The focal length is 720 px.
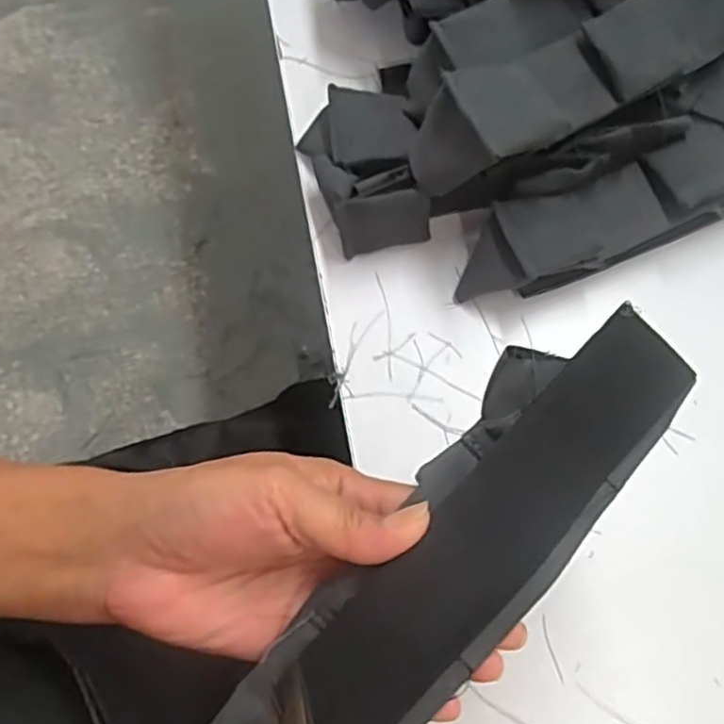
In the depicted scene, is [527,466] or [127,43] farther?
[127,43]

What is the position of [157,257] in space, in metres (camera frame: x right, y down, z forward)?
(-0.367, -0.187, 1.345)

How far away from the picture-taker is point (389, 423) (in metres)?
0.381

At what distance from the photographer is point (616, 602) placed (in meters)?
0.341

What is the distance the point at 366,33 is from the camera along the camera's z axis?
0.455 metres

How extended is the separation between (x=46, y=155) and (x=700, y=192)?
1.391m

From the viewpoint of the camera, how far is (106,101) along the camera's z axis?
1530 millimetres

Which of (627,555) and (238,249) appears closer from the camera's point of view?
(627,555)

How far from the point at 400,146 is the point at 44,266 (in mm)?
1140

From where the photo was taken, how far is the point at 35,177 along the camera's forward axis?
1457mm

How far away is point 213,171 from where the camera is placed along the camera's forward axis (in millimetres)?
1382

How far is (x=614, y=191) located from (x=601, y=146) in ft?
0.092

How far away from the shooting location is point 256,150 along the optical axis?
1.369 m

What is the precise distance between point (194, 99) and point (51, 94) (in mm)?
288

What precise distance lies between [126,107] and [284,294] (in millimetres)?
556

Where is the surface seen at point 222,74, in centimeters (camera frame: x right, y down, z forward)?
(-27.2, -56.7, 146.7)

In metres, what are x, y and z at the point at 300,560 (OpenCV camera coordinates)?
(-0.022, 0.072, 0.259)

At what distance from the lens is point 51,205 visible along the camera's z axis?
1.437 meters

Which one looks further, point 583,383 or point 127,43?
point 127,43

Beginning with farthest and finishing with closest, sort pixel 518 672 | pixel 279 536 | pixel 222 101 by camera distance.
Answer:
pixel 222 101
pixel 518 672
pixel 279 536

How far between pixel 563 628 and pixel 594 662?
0.022 m

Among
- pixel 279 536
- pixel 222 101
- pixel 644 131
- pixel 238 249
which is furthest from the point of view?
pixel 222 101

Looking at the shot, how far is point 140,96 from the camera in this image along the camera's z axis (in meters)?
1.519
